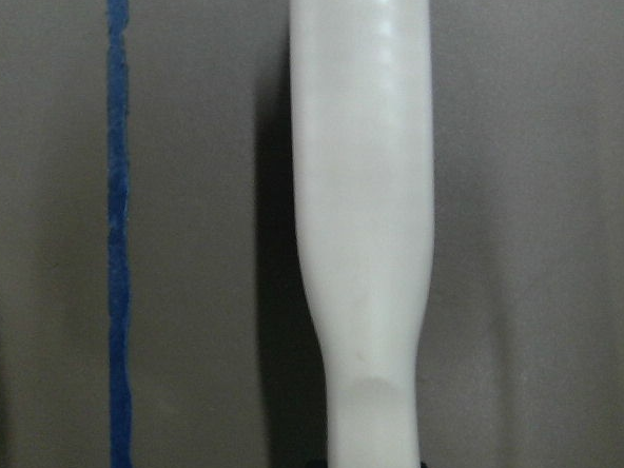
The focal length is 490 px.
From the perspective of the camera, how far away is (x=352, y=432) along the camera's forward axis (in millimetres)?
122

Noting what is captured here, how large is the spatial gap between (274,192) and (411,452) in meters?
0.123

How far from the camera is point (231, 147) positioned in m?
0.214

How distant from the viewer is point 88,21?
0.710 ft

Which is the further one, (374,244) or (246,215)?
(246,215)

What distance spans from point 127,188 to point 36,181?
0.133 ft

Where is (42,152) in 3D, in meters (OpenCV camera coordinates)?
(-0.119, -0.036, 0.218)

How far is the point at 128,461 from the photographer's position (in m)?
0.216

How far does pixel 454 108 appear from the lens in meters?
0.209

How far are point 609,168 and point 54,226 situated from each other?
0.243 metres

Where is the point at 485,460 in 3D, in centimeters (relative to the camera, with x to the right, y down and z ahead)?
(7.4, 9.7, 20.9)

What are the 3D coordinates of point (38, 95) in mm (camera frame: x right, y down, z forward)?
(-121, -62, 218)

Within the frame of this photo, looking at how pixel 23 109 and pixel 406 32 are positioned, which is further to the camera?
pixel 23 109

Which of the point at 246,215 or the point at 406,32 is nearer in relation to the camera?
the point at 406,32

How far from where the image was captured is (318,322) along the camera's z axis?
13.0 centimetres

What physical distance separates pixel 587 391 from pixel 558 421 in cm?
1.8

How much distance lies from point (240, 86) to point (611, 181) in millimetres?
165

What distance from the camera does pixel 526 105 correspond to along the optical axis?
0.207 metres

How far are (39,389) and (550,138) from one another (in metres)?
0.248

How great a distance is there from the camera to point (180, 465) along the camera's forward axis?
0.215 m

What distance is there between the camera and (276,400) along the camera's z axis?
21.3 cm
